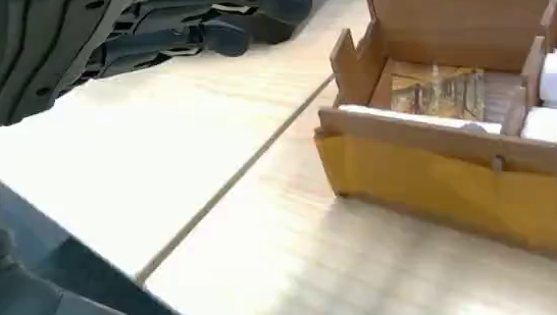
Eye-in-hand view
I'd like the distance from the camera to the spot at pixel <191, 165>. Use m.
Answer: 0.362 meters.
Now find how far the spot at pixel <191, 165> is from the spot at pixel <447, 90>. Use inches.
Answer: 8.1 inches.
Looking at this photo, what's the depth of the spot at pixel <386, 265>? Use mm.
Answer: 227 millimeters.
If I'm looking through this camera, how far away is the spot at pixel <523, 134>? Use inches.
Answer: 7.4 inches.
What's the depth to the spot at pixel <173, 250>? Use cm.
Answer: 29.1 centimeters.
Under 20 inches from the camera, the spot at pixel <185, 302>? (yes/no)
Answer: Yes.
